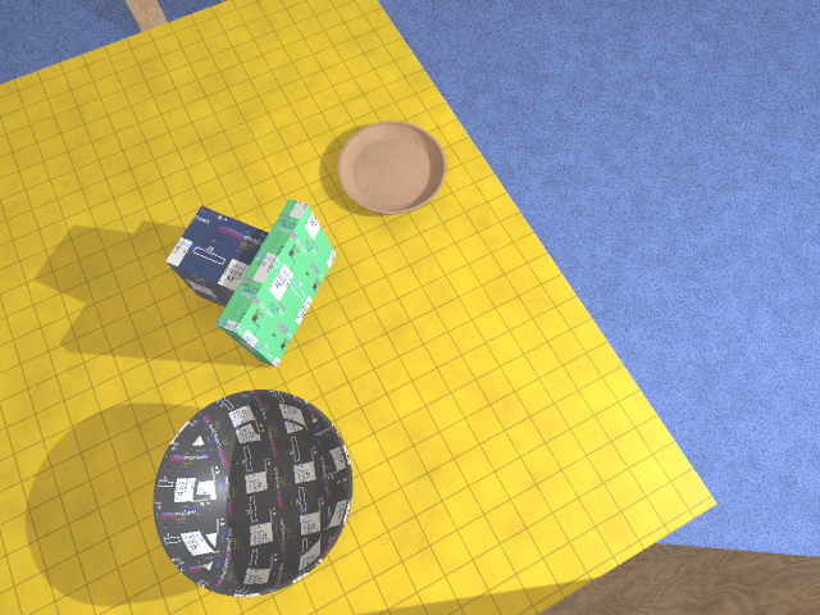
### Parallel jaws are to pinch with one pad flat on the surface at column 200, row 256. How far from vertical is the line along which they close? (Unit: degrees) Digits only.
0

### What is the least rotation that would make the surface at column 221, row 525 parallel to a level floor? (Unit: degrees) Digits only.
40

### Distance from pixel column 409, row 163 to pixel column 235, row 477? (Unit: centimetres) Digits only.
44

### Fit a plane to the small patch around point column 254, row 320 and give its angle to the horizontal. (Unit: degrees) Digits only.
80

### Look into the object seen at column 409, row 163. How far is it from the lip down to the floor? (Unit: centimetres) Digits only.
1

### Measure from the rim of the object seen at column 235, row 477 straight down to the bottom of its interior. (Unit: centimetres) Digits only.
8

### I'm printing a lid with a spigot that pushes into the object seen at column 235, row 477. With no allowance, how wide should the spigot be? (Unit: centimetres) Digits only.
18

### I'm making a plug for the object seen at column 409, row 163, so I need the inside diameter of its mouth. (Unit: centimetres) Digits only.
13

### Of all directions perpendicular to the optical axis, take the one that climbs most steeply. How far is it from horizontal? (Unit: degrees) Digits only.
20

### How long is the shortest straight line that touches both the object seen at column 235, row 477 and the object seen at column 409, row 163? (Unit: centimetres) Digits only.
26

